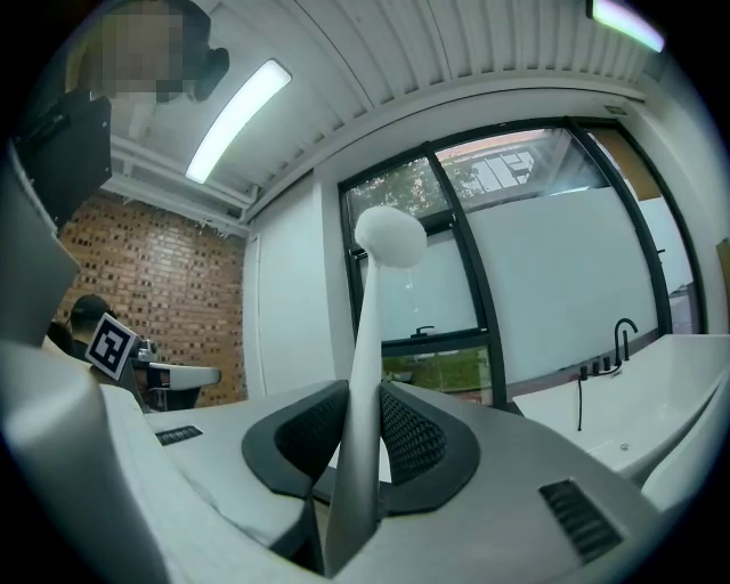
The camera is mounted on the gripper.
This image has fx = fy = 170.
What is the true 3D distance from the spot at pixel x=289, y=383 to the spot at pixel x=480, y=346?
around 1.66 meters
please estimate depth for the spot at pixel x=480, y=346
around 1.08 meters
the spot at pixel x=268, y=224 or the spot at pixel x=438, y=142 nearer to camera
the spot at pixel x=438, y=142
